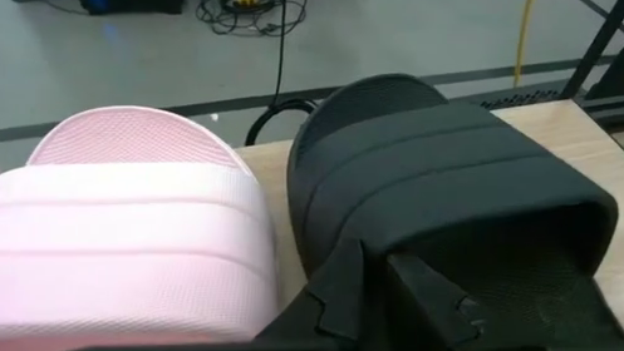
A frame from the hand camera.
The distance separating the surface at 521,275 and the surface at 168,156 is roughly 0.135m.
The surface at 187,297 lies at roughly 0.094m from the camera.
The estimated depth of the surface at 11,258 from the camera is 0.097m.
